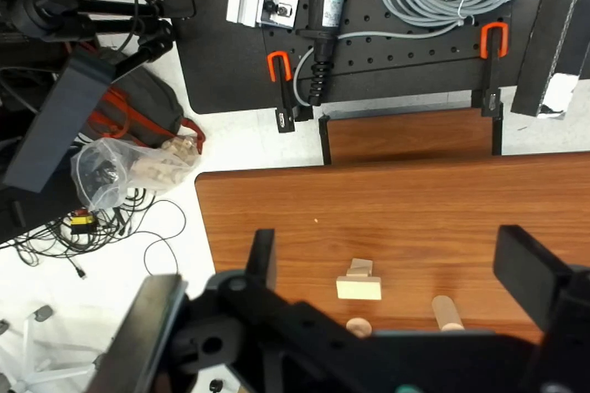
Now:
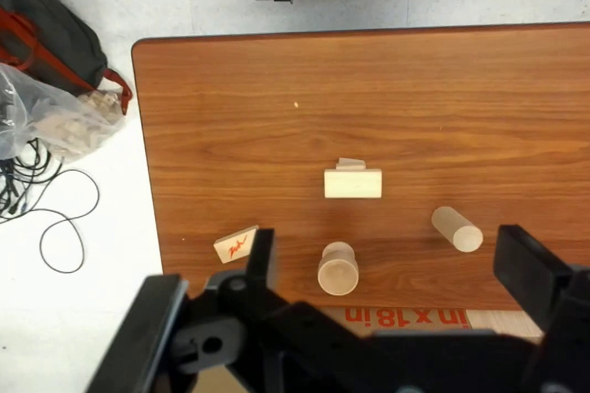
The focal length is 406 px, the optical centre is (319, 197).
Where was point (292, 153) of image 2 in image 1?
[316, 254]
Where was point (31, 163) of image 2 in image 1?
[132, 195]
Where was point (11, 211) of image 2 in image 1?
[121, 233]
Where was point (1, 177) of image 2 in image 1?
[111, 208]
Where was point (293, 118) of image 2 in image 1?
[315, 229]
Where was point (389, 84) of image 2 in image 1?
[387, 206]
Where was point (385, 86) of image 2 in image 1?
[384, 207]
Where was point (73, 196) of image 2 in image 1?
[165, 221]
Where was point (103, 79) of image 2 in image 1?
[181, 127]
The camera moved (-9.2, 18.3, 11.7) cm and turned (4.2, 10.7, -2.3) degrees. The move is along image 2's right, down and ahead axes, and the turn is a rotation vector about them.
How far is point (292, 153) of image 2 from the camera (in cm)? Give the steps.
Match in image 1: (316, 254)
Lens distortion: small
With the camera's turn undone = (316, 254) rotated by (-4.2, -10.7, 2.3) degrees = (236, 285)
Shift in y = 285 - 153 = 132 px
Pixels from centre = 285 - 197 = 88 px
Depth = (focal length * move down - pixels from centre * move ahead) / shift = (406 * 18.3 - 88 * 11.7) / 132 = (7429.8 - 1029.6) / 132 = 6400.2 / 132 = 48.5 cm
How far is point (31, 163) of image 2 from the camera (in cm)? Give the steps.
Match in image 1: (132, 195)
Lens distortion: small
With the camera's turn undone = (132, 195) rotated by (-4.2, -10.7, 2.3) degrees = (29, 216)
Shift in y = 216 - 163 = 53 px
Pixels from centre = 216 - 197 = 19 px
Depth = (focal length * move down - pixels from centre * move ahead) / shift = (406 * 18.3 - 19 * 11.7) / 53 = (7429.8 - 222.3) / 53 = 7207.5 / 53 = 136.0 cm
